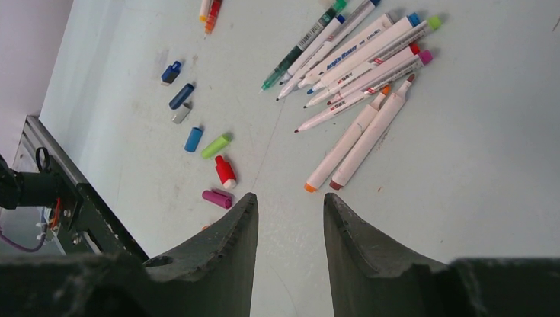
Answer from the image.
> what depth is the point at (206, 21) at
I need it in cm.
About 41.4 centimetres.
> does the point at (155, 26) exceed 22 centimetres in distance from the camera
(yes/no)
yes
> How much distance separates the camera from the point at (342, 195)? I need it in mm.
Close to 282 millimetres.
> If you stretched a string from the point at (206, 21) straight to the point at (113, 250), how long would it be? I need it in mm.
362 millimetres
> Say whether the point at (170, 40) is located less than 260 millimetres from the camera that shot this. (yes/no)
no
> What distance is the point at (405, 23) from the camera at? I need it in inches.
The depth is 10.0 inches.
